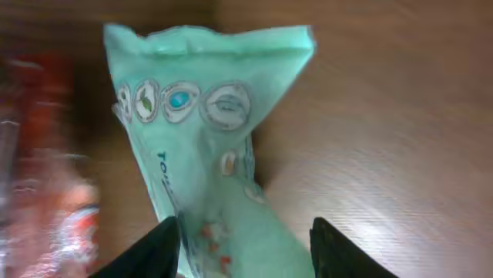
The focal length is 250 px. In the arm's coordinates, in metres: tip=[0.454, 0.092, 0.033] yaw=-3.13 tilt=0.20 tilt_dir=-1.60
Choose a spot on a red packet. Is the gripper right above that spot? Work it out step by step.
Red packet: pixel (46, 154)
Going straight down, the gripper lands at: (243, 186)
Offset right in the picture ≈ -0.082 m
Offset up in the picture ≈ 0.025 m
Picture right, in the arm's axes = (cos(yaw), sin(yaw)) = (cos(-3.13), sin(-3.13)) = (-1.000, -0.012)
Picture up, in the arm's axes = (-sin(yaw), cos(yaw)) = (0.012, -1.000)
Move = offset right × picture right + offset up × picture up = -0.082 × (-1.000, -0.012) + 0.025 × (0.012, -1.000) = (0.082, -0.024) m
New position = tip + move = (0.454, 0.092) + (0.082, -0.024) = (0.536, 0.068) m
Length of the move = √(0.082² + (-0.024)²) = 0.085 m
Lined up (within 0.02 m)? 0.085 ≥ 0.02, so no
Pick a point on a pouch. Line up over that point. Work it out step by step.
Pouch: pixel (208, 132)
Going straight down, the gripper lands at: (243, 186)
Offset right in the picture ≈ -0.013 m
Offset up in the picture ≈ 0.036 m
Picture right, in the arm's axes = (cos(yaw), sin(yaw)) = (cos(-3.13), sin(-3.13)) = (-1.000, -0.012)
Picture up, in the arm's axes = (-sin(yaw), cos(yaw)) = (0.012, -1.000)
Move = offset right × picture right + offset up × picture up = -0.013 × (-1.000, -0.012) + 0.036 × (0.012, -1.000) = (0.013, -0.036) m
New position = tip + move = (0.454, 0.092) + (0.013, -0.036) = (0.467, 0.056) m
Length of the move = √(0.013² + (-0.036)²) = 0.038 m
Lined up to begin with (within 0.02 m)? 0.038 ≥ 0.02, so no
